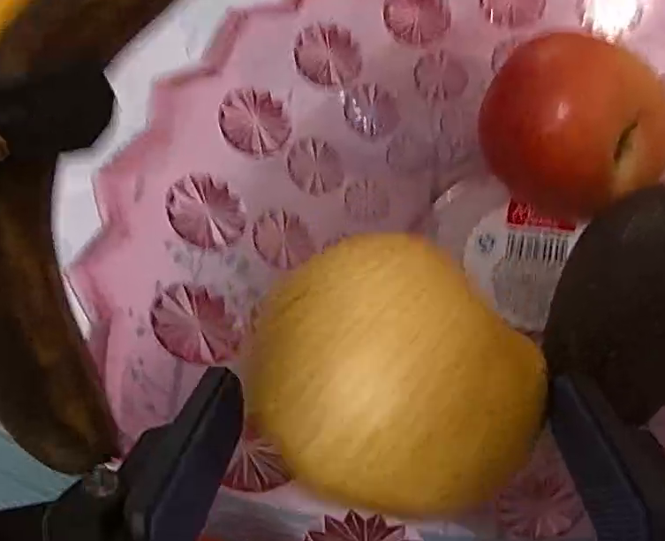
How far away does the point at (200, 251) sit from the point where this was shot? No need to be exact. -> roughly 17 cm
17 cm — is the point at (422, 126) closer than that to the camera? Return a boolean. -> false
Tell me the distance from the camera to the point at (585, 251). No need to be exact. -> roughly 13 cm
